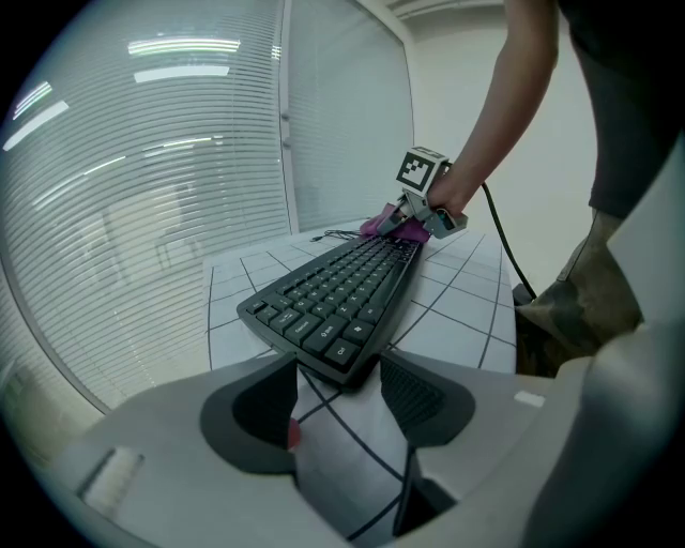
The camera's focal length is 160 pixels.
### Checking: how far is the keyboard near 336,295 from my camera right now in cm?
15.9 centimeters

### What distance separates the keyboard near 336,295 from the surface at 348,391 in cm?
8.8 centimeters

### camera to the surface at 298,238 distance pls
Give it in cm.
51.5 centimeters

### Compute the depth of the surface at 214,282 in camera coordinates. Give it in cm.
26.3 centimeters

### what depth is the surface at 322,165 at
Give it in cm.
61.4 centimeters

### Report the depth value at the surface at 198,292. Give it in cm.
45.0 centimeters

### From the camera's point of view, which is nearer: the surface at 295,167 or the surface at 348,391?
the surface at 348,391

